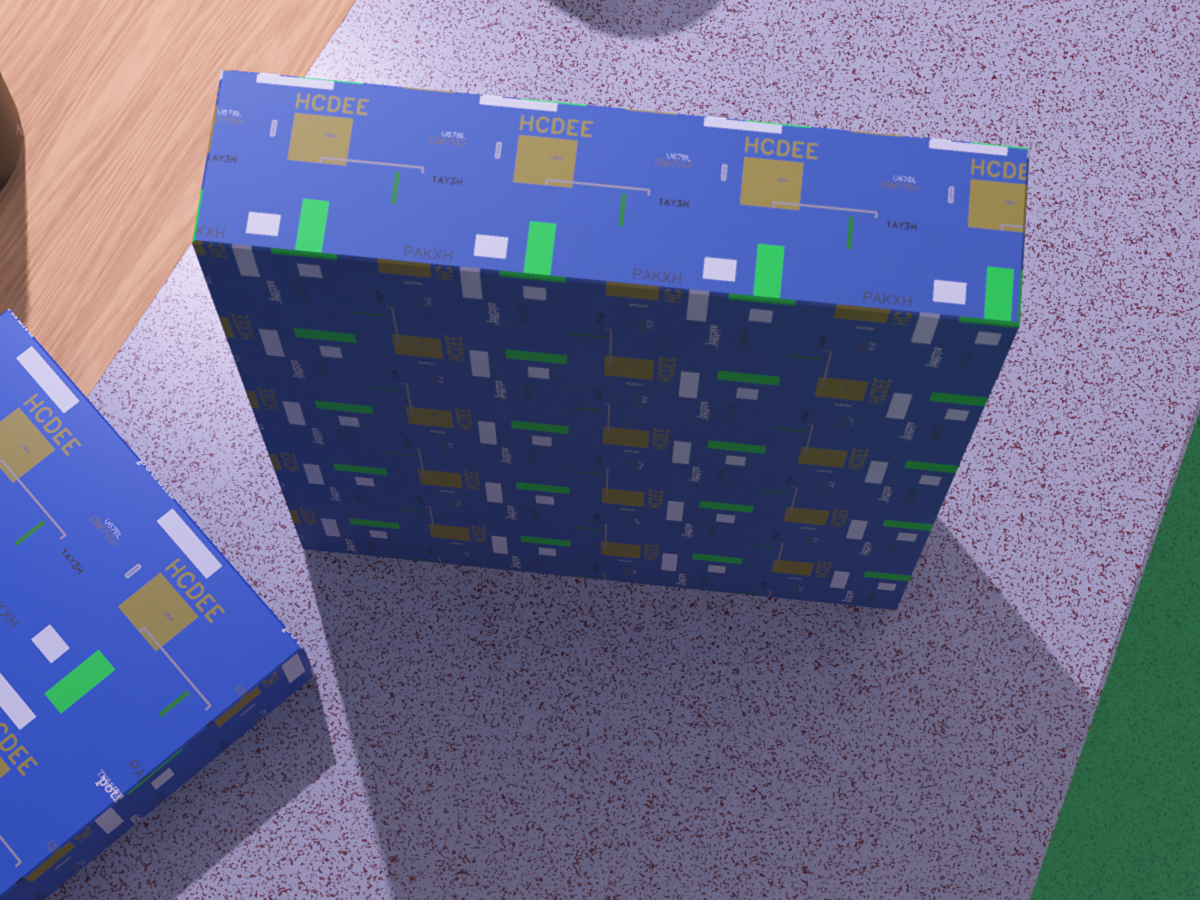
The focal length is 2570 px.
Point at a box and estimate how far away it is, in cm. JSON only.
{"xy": [608, 331], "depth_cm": 71.2}
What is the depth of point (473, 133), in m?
0.693
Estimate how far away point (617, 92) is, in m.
1.014
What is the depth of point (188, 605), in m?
0.903
